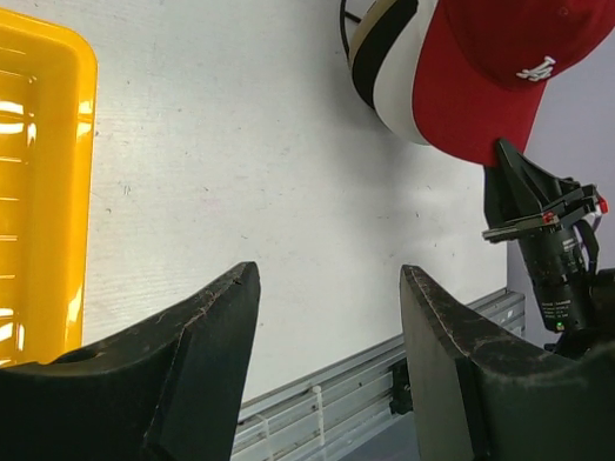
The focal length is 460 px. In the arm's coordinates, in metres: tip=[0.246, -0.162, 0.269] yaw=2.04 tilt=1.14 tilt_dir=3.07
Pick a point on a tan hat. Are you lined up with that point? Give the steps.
Tan hat: pixel (368, 35)
Where the gripper would land if lowered vertically: (68, 249)
Error right in the picture ~ 0.221 m
Error up in the picture ~ 0.193 m
Picture right, in the arm's axes = (cos(yaw), sin(yaw)) = (cos(2.04), sin(2.04)) = (-0.452, 0.892)
Picture up, in the arm's axes = (-sin(yaw), cos(yaw)) = (-0.892, -0.452)
Move = error right * picture right + error up * picture up = 0.221 * (-0.452, 0.892) + 0.193 * (-0.892, -0.452) = (-0.272, 0.110) m
Target = tip + move = (0.246, -0.162) + (-0.272, 0.110) = (-0.026, -0.052) m
Distance to move = sqrt((-0.272)**2 + 0.110**2) = 0.293 m
Lined up (within 0.02 m)? 0.293 >= 0.02, so no
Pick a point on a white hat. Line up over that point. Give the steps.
White hat: pixel (395, 82)
Where the gripper would land if lowered vertically: (68, 249)
Error right in the picture ~ 0.231 m
Error up in the picture ~ 0.146 m
Picture right, in the arm's axes = (cos(yaw), sin(yaw)) = (cos(2.04), sin(2.04)) = (-0.452, 0.892)
Picture up, in the arm's axes = (-sin(yaw), cos(yaw)) = (-0.892, -0.452)
Move = error right * picture right + error up * picture up = 0.231 * (-0.452, 0.892) + 0.146 * (-0.892, -0.452) = (-0.235, 0.140) m
Target = tip + move = (0.246, -0.162) + (-0.235, 0.140) = (0.011, -0.022) m
Distance to move = sqrt((-0.235)**2 + 0.140**2) = 0.274 m
Lined up before the move (within 0.02 m)? 0.274 >= 0.02, so no
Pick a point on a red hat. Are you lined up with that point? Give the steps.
Red hat: pixel (519, 32)
Where the gripper would land if lowered vertically: (68, 249)
Error right in the picture ~ 0.248 m
Error up in the picture ~ 0.168 m
Picture right, in the arm's axes = (cos(yaw), sin(yaw)) = (cos(2.04), sin(2.04)) = (-0.452, 0.892)
Picture up, in the arm's axes = (-sin(yaw), cos(yaw)) = (-0.892, -0.452)
Move = error right * picture right + error up * picture up = 0.248 * (-0.452, 0.892) + 0.168 * (-0.892, -0.452) = (-0.262, 0.145) m
Target = tip + move = (0.246, -0.162) + (-0.262, 0.145) = (-0.016, -0.017) m
Distance to move = sqrt((-0.262)**2 + 0.145**2) = 0.299 m
Lined up (within 0.02 m)? 0.299 >= 0.02, so no
